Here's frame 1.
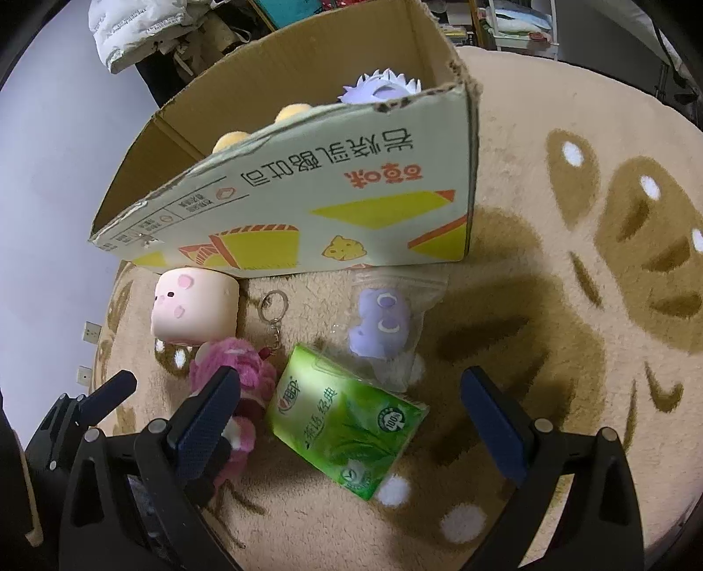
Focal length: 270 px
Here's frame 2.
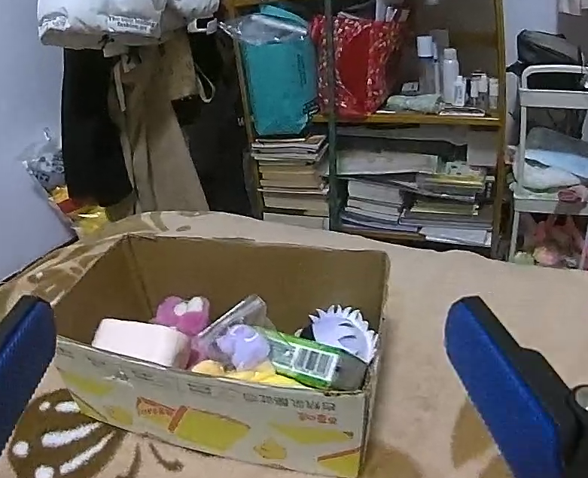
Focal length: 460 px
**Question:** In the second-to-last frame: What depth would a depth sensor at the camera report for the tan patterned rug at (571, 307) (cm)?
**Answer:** 11.0 cm

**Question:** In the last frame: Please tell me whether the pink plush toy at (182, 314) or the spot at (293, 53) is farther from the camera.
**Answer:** the spot at (293, 53)

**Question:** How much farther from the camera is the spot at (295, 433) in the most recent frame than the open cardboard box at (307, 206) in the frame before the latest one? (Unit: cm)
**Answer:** 18.2 cm

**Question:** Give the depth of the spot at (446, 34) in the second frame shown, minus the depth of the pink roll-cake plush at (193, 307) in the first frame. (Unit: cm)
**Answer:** 89.7 cm

